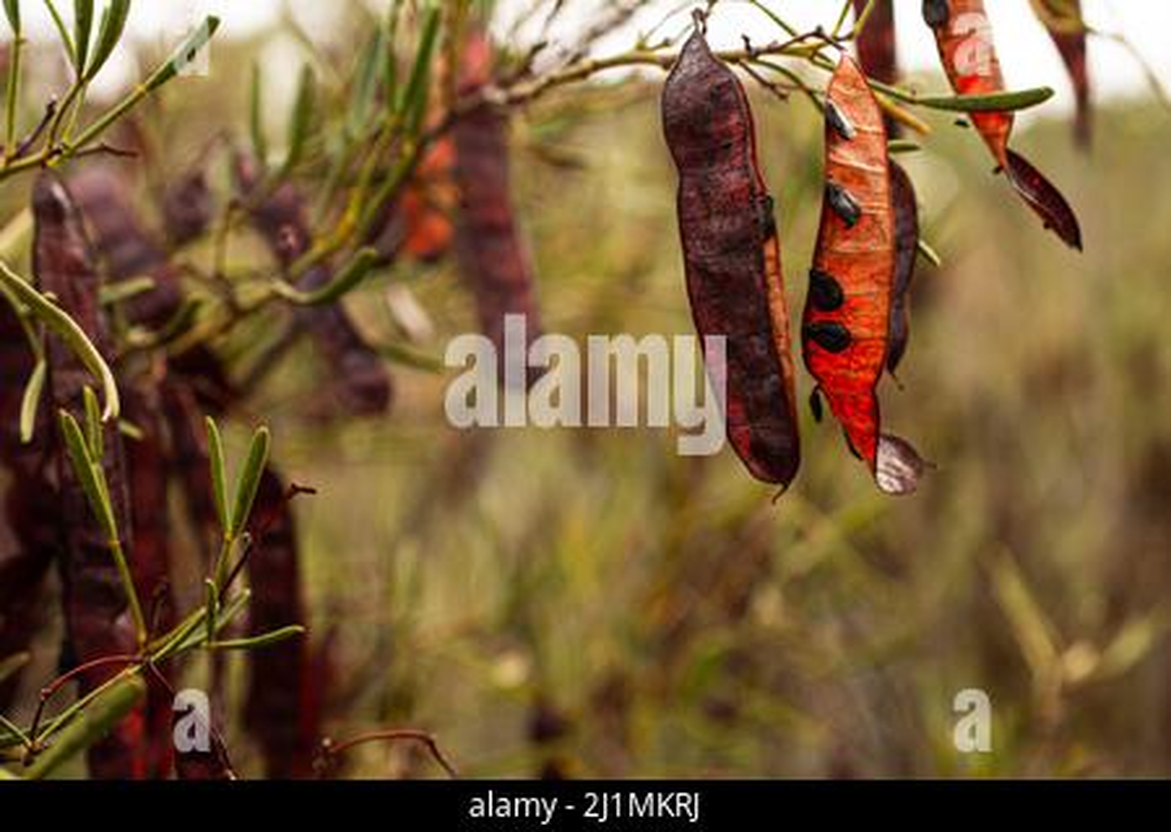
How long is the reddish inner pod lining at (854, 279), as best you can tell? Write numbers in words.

seven centimetres

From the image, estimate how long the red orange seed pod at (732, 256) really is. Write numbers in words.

seven centimetres

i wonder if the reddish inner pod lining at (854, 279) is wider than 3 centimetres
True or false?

false

